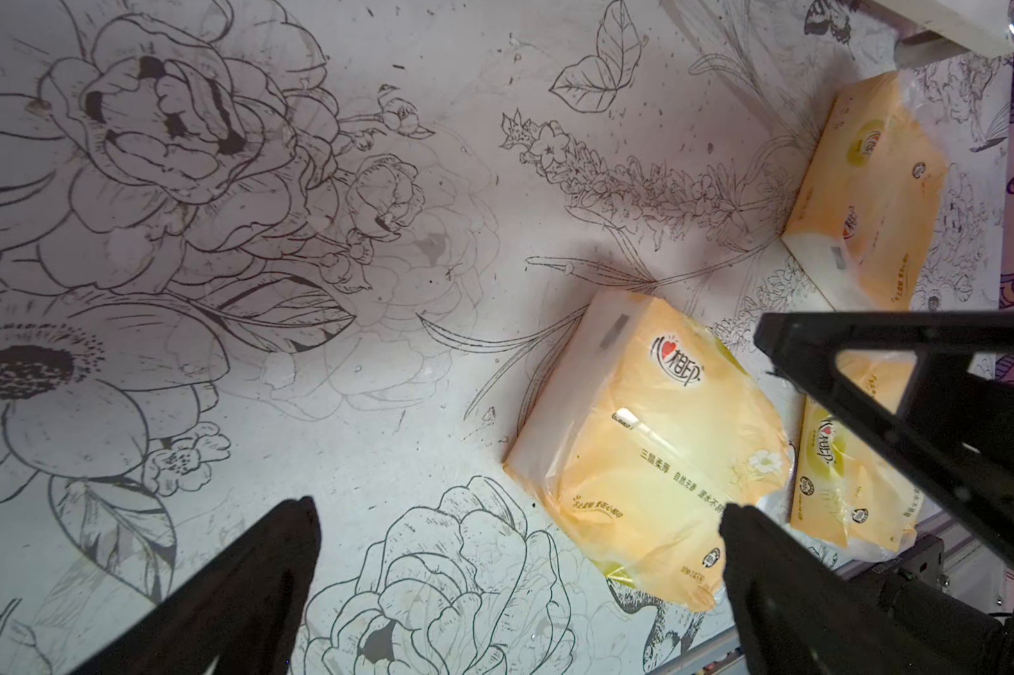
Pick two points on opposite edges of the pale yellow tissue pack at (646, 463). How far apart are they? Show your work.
Actual size ≈ 10.0 cm
Edge pixels: (590, 558), (719, 341)
Size in the image = √((719 - 590)² + (558 - 341)²) = 252 px
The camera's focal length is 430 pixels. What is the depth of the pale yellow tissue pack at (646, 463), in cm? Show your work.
Depth = focal length · actual size / size in the image = 430 · 10.0 / 252 = 17.1 cm
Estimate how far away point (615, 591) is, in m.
0.231
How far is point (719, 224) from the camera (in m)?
0.258
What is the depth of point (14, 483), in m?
0.124
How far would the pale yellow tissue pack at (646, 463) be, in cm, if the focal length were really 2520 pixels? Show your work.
Depth = focal length · actual size / size in the image = 2520 · 10.0 / 252 = 100.0 cm
